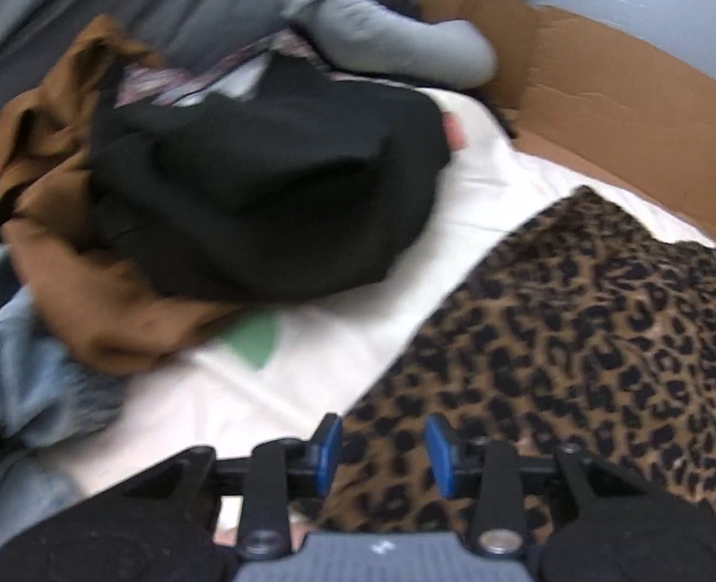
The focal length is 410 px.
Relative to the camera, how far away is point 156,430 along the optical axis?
21.2 centimetres

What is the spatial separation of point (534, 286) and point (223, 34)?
394 millimetres

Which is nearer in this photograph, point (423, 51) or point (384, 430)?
point (384, 430)

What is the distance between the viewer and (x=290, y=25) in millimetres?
392

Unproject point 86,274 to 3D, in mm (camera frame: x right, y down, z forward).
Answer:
(-169, -14, 210)

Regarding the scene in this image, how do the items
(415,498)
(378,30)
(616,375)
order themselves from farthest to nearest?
1. (378,30)
2. (616,375)
3. (415,498)

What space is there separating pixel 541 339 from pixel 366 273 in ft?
0.418

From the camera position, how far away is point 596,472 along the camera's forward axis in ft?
0.246

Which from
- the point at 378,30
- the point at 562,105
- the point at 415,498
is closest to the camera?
the point at 415,498

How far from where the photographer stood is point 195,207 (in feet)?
0.684

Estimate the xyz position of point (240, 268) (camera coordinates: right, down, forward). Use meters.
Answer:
(-0.065, -0.013, 0.215)

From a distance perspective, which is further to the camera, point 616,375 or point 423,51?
point 423,51

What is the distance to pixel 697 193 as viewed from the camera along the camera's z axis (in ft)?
1.392

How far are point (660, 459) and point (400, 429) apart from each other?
18.0 cm

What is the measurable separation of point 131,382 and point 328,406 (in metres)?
0.133

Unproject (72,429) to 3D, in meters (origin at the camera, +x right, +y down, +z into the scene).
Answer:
(-0.169, 0.075, 0.181)

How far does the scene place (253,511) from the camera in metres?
0.064

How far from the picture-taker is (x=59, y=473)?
17.9cm

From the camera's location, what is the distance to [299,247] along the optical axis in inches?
9.28

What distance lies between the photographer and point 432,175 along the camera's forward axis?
0.317m

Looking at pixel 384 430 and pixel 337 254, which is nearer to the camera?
pixel 384 430

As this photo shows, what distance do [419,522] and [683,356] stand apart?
0.785ft

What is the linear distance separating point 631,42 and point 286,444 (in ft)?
2.045
